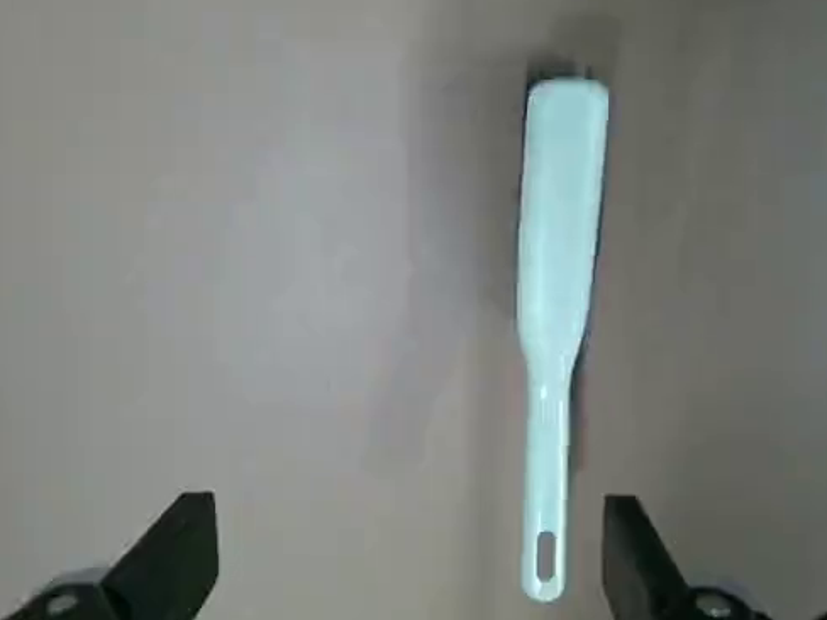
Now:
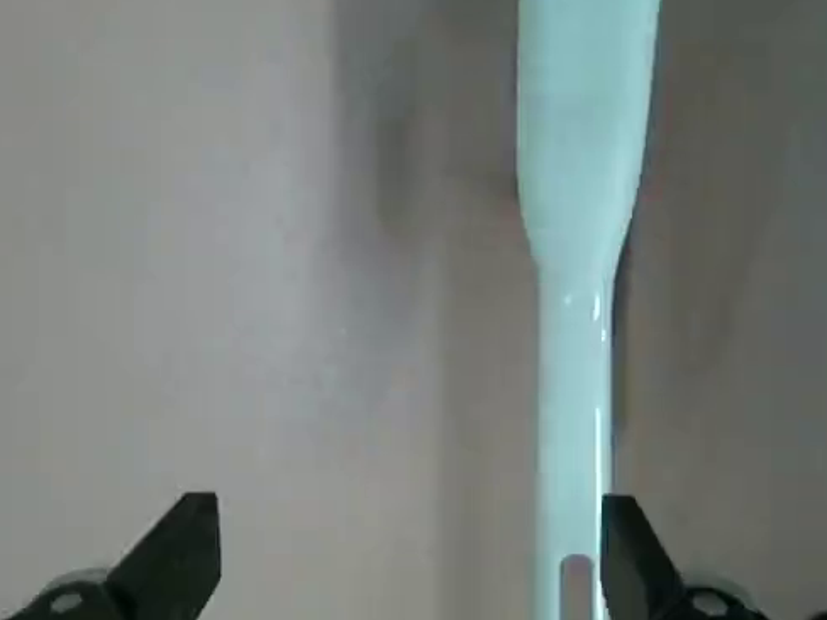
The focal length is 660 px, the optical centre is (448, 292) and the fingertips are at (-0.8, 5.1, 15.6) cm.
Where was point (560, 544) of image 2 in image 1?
[537, 526]
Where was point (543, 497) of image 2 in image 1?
[527, 501]
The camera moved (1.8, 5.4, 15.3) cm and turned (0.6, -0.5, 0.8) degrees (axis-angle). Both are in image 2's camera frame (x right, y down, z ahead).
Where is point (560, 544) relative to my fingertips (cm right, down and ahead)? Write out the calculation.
Match in image 1: (537, 526)
Lens distortion: small, but the point shifts too little to triangulate reliably
Estimated depth ≈ 24.1 cm
Right of the camera = (x − centre x) × depth ÷ focal length = (560 − 448) × 24.1 ÷ 660 = 4.1 cm
Down from the camera = (y − centre y) × depth ÷ focal length = (544 − 292) × 24.1 ÷ 660 = 9.2 cm
From the fingertips = (right, down, depth) − fingertips = (4.1, 9.2, 24.1) − (-0.8, 5.1, 15.6) = (4.9, 4.1, 8.5) cm
Between the fingers? no
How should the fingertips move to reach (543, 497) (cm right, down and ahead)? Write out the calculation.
Match in image 1: (527, 501)
Lens distortion: small, but the point shifts too little to triangulate reliably
Estimated depth ≈ 24.0 cm
Right of the camera = (x − centre x) × depth ÷ focal length = (543 − 448) × 24.0 ÷ 660 = 3.5 cm
Down from the camera = (y − centre y) × depth ÷ focal length = (497 − 292) × 24.0 ÷ 660 = 7.5 cm
From the fingertips = (right, down, depth) − fingertips = (3.5, 7.5, 24.0) − (-0.8, 5.1, 15.6) = (4.3, 2.4, 8.4) cm
Between the fingers? no
